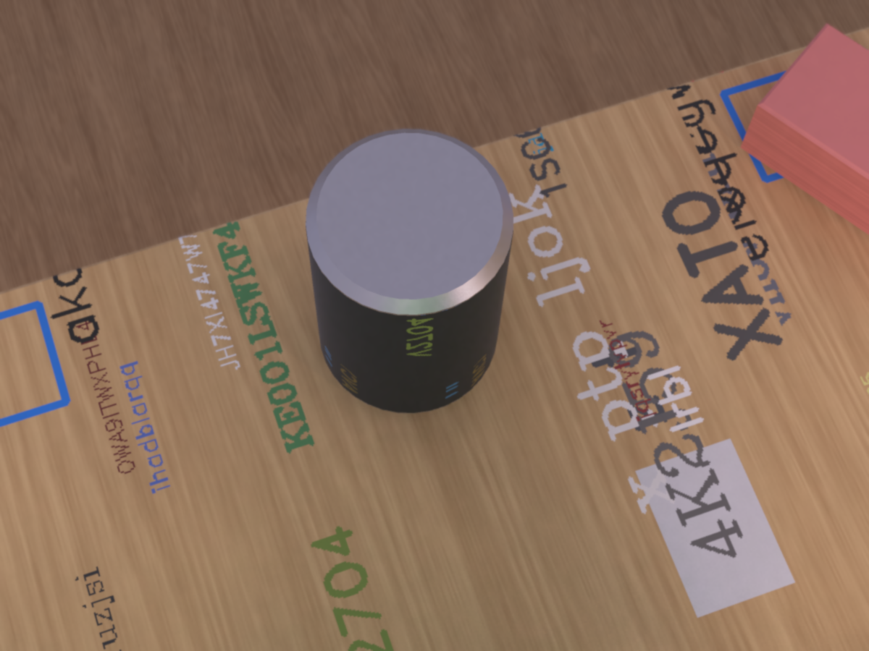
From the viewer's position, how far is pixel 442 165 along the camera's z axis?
1.863 ft

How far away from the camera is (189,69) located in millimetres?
1661

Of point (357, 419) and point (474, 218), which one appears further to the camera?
point (357, 419)

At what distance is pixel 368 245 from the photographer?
0.555 meters

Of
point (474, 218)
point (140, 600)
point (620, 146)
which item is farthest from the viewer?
point (620, 146)

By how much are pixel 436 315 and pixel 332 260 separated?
0.134 feet

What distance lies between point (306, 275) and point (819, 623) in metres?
0.252

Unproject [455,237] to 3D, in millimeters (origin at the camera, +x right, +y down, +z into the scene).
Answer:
(8, -31, 557)

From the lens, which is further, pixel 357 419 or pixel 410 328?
pixel 357 419

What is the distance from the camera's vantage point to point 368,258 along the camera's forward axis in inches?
21.76

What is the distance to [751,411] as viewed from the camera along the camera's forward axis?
0.651m

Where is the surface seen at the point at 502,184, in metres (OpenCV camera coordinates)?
(0.025, -0.051, 0.569)

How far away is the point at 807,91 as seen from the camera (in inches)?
26.19

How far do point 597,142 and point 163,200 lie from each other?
968 mm

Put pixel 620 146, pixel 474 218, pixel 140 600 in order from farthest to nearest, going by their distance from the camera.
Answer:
pixel 620 146
pixel 140 600
pixel 474 218

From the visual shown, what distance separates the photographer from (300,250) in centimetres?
67.5

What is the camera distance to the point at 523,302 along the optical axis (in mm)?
668

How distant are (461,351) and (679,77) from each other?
3.723 ft

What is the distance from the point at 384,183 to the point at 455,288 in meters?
0.048

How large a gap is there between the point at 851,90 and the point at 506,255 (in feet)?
0.650

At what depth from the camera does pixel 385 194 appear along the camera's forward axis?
22.15 inches

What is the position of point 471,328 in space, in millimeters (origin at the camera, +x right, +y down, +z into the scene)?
(13, 1, 581)
